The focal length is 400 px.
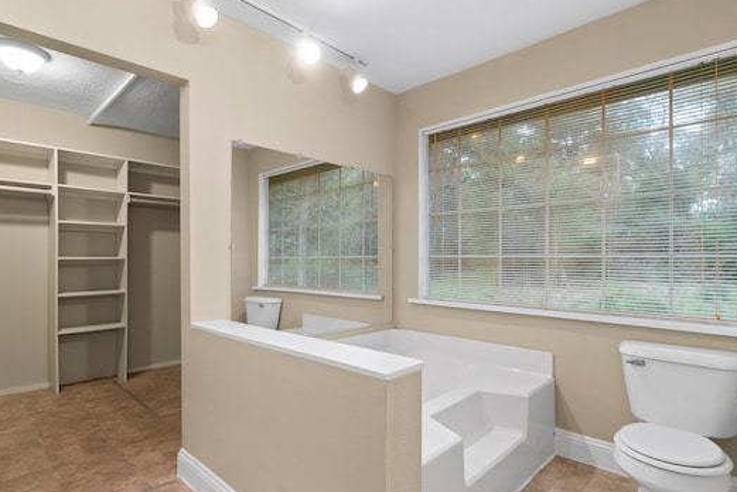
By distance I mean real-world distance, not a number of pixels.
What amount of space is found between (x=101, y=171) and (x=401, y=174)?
113 inches

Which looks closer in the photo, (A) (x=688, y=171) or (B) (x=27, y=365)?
(A) (x=688, y=171)

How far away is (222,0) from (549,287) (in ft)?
8.05

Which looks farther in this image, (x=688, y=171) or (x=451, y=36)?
(x=451, y=36)

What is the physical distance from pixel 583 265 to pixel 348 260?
150cm

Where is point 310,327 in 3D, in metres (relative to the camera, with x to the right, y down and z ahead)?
(-0.39, 0.54, 2.62)

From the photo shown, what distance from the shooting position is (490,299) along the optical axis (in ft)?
8.99

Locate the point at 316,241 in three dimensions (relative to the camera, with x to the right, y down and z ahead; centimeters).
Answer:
(-36, -3, 271)

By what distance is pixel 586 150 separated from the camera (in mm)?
2383

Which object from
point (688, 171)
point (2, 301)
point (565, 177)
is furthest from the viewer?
point (2, 301)

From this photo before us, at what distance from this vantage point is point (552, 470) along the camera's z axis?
2213 millimetres

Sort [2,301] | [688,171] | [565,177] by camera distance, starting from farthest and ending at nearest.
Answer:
[2,301] > [565,177] > [688,171]

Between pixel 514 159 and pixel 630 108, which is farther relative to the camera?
pixel 514 159

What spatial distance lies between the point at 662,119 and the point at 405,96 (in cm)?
174

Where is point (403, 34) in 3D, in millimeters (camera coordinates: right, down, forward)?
(211, -1268, 2449)

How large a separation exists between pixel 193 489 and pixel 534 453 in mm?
1798

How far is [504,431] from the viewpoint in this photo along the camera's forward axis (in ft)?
7.05

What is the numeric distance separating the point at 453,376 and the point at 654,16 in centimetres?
235

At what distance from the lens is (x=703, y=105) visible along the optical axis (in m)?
2.06

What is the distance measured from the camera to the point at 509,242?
265 cm

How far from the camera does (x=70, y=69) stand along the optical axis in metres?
2.73

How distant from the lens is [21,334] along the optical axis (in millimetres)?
3304

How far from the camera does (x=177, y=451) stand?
92.2 inches
